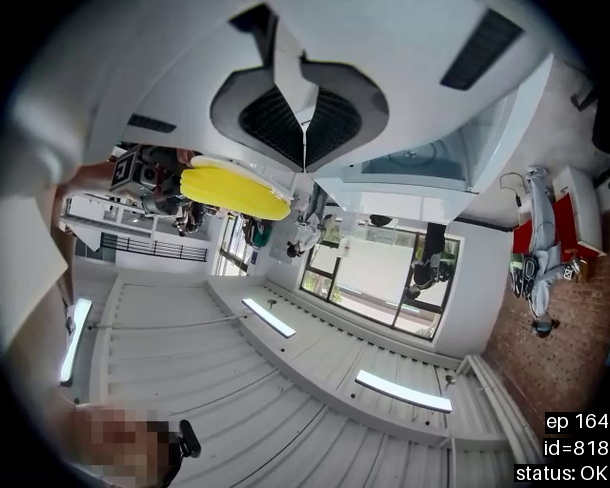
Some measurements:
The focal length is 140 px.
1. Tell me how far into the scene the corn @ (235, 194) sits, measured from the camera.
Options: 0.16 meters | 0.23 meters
0.16 meters
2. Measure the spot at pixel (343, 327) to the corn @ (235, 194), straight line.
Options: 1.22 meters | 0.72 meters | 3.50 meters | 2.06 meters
3.50 meters
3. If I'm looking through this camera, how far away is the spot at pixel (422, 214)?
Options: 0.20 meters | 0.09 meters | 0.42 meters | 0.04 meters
0.42 meters
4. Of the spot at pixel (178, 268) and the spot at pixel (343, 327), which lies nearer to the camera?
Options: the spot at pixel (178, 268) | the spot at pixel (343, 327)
the spot at pixel (343, 327)
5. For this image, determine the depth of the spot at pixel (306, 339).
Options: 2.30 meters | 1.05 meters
2.30 meters
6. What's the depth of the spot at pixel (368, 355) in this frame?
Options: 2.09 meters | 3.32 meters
2.09 meters
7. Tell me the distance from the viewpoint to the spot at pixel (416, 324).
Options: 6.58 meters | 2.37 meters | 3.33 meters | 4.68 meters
2.37 meters
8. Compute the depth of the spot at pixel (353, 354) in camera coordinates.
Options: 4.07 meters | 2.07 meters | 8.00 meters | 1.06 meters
2.07 meters
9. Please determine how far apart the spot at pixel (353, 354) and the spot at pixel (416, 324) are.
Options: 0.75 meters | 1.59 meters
1.59 meters
